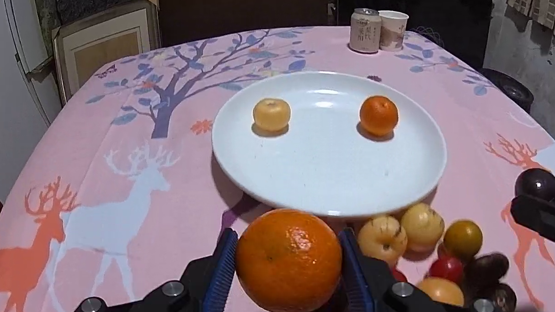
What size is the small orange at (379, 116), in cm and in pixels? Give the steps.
True span ≈ 4.7 cm
Edge pixels: (379, 95), (379, 136)
Apparent span = 136 − 95 = 41 px
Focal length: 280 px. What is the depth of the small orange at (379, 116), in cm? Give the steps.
Depth = focal length × true span ÷ apparent span = 280 × 4.7 ÷ 41 = 32.1 cm
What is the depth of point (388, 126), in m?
0.304
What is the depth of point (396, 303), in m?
0.068
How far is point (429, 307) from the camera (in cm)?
6.3
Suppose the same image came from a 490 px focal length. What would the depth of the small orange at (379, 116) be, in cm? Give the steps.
Depth = focal length × true span ÷ apparent span = 490 × 4.7 ÷ 41 = 56.2 cm
